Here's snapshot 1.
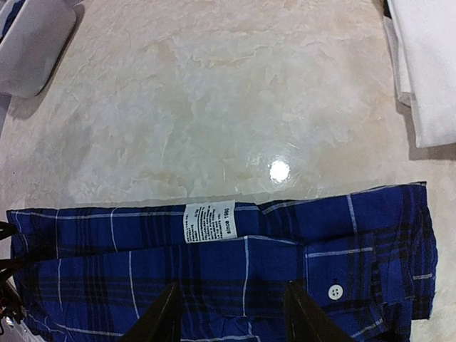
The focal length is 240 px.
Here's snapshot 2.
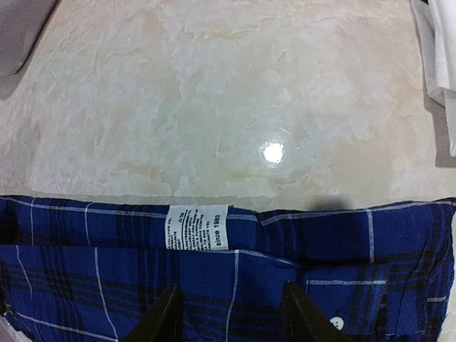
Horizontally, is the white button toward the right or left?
right
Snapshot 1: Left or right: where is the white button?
right
